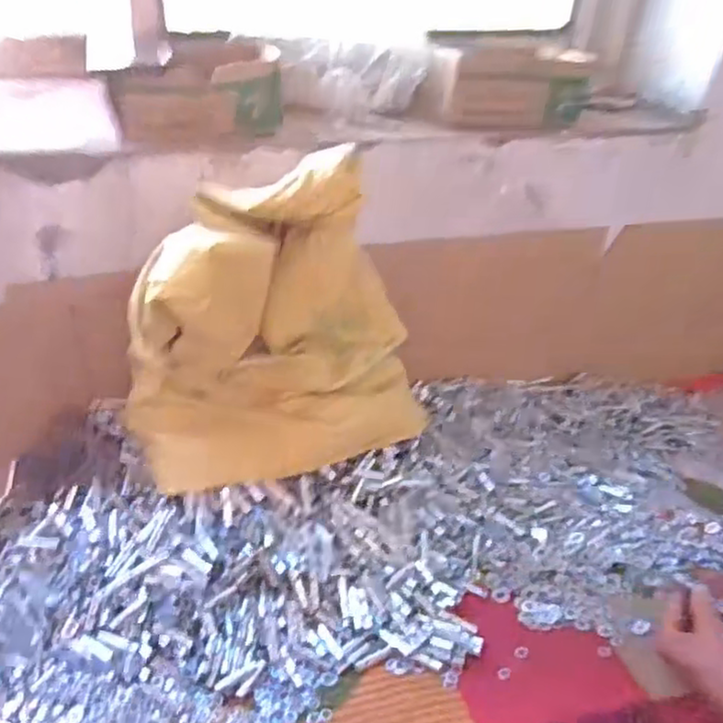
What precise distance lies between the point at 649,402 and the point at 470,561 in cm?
48.1

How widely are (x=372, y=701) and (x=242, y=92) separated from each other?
2.126 ft

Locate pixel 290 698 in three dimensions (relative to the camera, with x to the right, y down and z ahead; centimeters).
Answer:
(-6.8, 32.4, 61.6)

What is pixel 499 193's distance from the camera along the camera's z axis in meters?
0.977

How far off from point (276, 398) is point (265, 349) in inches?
2.27

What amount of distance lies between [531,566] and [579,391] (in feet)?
1.224

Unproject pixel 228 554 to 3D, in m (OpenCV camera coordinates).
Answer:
(-0.139, 0.201, 0.671)

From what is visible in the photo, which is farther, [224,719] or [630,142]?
[630,142]

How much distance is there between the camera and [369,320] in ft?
2.628

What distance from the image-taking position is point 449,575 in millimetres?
755

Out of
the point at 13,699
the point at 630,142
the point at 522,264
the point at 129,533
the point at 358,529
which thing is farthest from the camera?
the point at 522,264

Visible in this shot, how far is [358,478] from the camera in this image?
794 mm

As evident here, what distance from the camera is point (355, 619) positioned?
681 mm

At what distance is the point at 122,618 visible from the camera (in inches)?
24.64

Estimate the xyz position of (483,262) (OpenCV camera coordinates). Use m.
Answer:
(0.177, -0.145, 1.063)

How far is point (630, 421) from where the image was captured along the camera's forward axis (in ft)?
3.498

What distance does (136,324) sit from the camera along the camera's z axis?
2.264ft

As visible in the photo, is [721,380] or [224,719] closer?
[224,719]

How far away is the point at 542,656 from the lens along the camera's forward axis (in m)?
0.708

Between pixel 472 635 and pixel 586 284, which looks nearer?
pixel 472 635

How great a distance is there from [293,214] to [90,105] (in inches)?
12.54

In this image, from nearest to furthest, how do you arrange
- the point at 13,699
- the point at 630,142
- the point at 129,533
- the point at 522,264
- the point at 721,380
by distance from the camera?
the point at 13,699 → the point at 129,533 → the point at 630,142 → the point at 522,264 → the point at 721,380

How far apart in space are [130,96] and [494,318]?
64.7 cm
